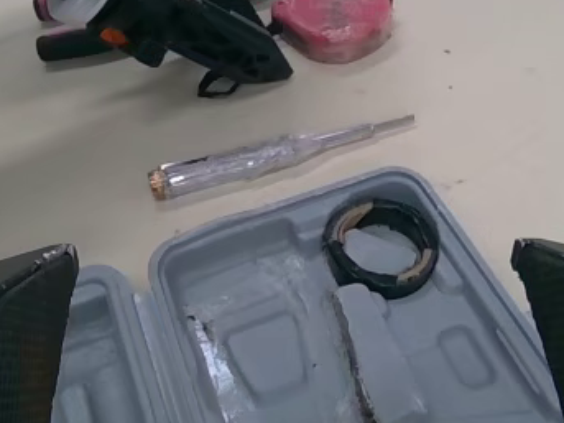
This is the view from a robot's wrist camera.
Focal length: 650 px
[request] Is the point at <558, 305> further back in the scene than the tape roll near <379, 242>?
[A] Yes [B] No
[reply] B
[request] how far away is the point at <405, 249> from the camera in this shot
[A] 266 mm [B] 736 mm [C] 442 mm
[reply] A
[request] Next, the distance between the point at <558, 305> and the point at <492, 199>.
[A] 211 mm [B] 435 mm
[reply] A
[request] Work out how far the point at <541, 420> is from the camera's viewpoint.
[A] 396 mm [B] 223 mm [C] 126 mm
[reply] B
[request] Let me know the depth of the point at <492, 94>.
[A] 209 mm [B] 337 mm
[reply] B
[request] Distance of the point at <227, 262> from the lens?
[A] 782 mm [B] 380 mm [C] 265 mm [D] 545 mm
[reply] C
